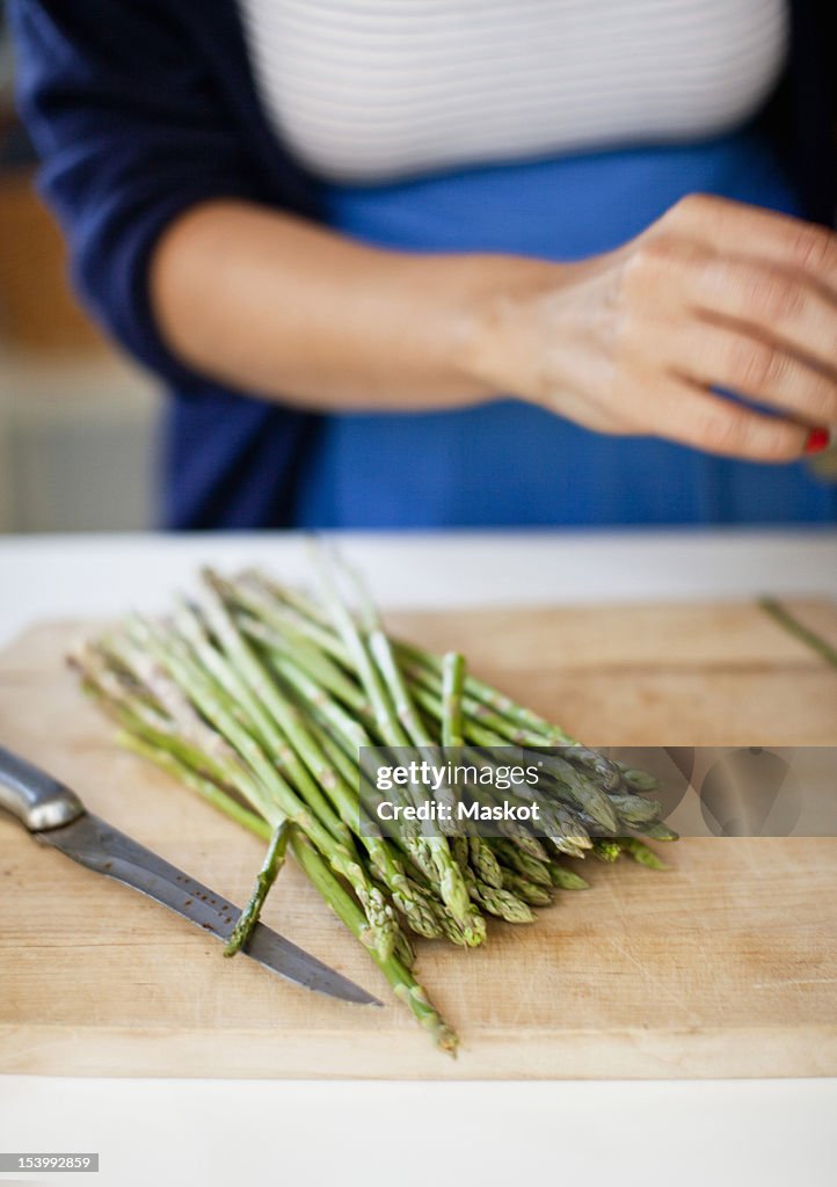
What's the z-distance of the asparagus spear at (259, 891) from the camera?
49.5 centimeters
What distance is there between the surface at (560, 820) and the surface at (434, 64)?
41.6 centimeters
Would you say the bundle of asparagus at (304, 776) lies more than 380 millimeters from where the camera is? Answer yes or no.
yes
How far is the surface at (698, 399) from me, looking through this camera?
56.6 centimeters
